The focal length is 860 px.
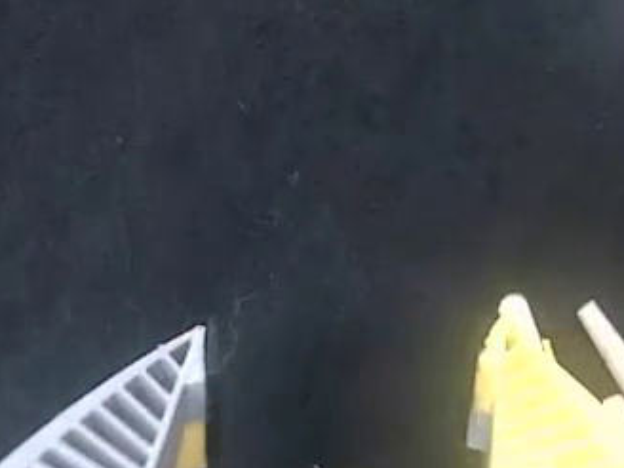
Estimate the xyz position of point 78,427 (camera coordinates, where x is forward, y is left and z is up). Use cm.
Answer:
(10.4, 2.8, -2.3)

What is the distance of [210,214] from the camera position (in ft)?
0.55

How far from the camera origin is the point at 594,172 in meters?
0.18

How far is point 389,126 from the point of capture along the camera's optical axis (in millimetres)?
176

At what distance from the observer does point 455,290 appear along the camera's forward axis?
0.17m

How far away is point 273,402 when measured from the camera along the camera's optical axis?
6.31 inches

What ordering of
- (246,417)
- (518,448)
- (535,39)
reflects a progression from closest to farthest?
(518,448)
(246,417)
(535,39)

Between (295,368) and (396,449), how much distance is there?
2.4 centimetres

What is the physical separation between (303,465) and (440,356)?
0.03m

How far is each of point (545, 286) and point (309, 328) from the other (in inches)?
1.90

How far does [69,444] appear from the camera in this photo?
3.99 inches

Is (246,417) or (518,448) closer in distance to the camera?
(518,448)

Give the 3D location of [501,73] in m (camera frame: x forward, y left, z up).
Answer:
(0.182, -0.040, 0.034)

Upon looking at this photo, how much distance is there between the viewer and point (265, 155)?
171mm

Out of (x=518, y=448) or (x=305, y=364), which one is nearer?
(x=518, y=448)

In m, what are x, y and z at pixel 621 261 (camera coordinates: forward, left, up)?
(0.176, -0.063, -0.006)

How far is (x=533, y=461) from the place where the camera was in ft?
0.34

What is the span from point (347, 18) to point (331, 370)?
0.07 metres

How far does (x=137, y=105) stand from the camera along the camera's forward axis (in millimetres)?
169

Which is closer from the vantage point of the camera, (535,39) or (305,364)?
(305,364)

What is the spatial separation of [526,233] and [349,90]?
46 mm

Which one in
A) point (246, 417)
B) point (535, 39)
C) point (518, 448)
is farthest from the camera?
point (535, 39)
